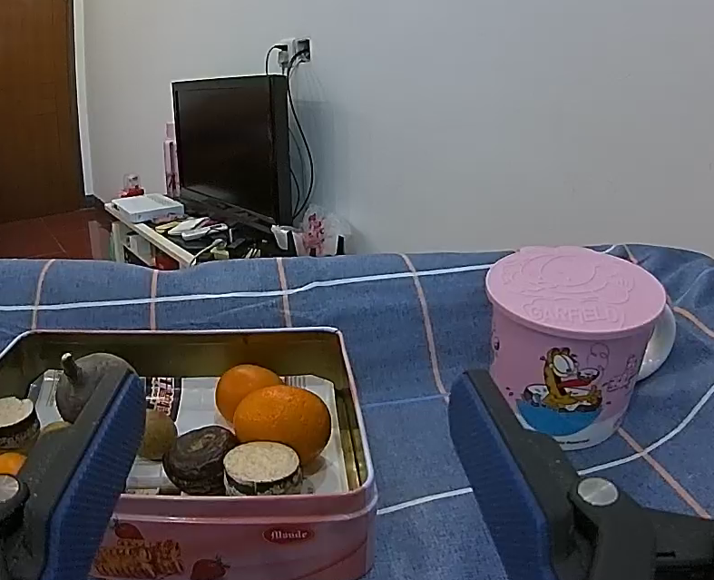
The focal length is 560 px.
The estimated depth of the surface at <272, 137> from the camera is 157 centimetres.
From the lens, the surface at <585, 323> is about 25 centimetres away.
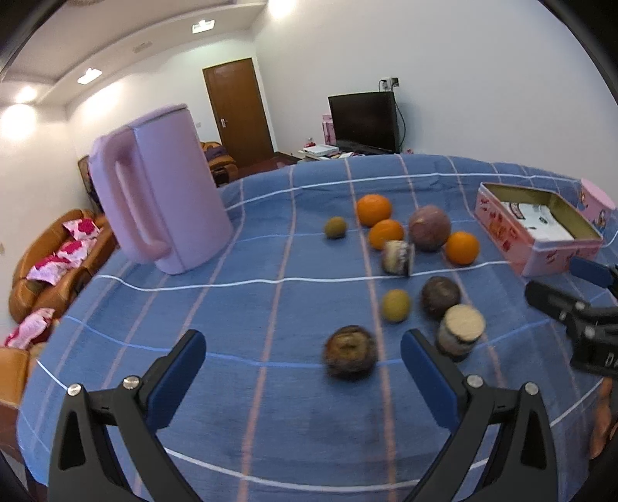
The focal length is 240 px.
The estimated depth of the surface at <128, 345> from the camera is 20 centimetres.
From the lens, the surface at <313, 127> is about 251 centimetres away.
